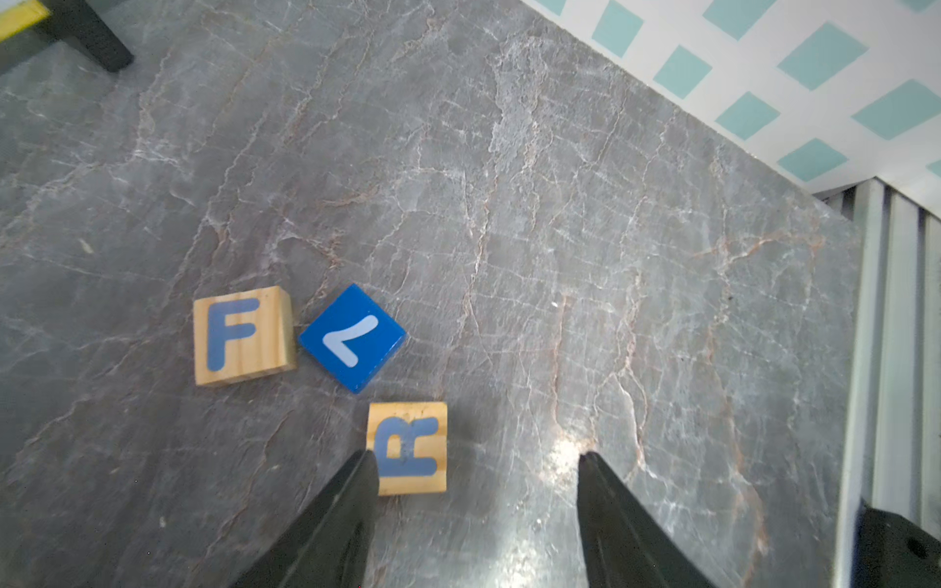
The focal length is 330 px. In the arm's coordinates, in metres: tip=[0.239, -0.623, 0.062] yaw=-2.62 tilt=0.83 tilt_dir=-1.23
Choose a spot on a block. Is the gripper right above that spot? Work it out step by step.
Block: at (243, 325)
Spot straight below the gripper: (453, 453)
Offset right in the image: about -0.082 m
Offset up in the image: about 0.044 m
Image right, in the arm's axes = (cos(yaw), sin(yaw)) = (cos(-2.62), sin(-2.62)) = (-0.867, -0.498)
Image up, in the arm's axes = (-sin(yaw), cos(yaw)) = (0.498, -0.867)
Move = offset right * image right + offset up * image up = -0.082 * (-0.867, -0.498) + 0.044 * (0.498, -0.867) = (0.093, 0.003) m
Target = tip + move = (0.239, -0.623) + (0.093, 0.003) = (0.332, -0.620) m
Distance to move = sqrt(0.093^2 + 0.003^2) = 0.093 m
Lined up (within 0.02 m)? 0.093 >= 0.02, so no
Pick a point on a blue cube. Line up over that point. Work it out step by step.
Blue cube: at (354, 335)
Spot straight below the gripper: (453, 453)
Offset right in the image: about -0.042 m
Offset up in the image: about 0.041 m
Image right, in the arm's axes = (cos(yaw), sin(yaw)) = (cos(-2.62), sin(-2.62)) = (-0.867, -0.498)
Image up, in the arm's axes = (-sin(yaw), cos(yaw)) = (0.498, -0.867)
Move = offset right * image right + offset up * image up = -0.042 * (-0.867, -0.498) + 0.041 * (0.498, -0.867) = (0.057, -0.015) m
Target = tip + move = (0.239, -0.623) + (0.057, -0.015) = (0.296, -0.638) m
Distance to move = sqrt(0.057^2 + (-0.015)^2) = 0.059 m
Lined up before the move (within 0.02 m)? 0.059 >= 0.02, so no
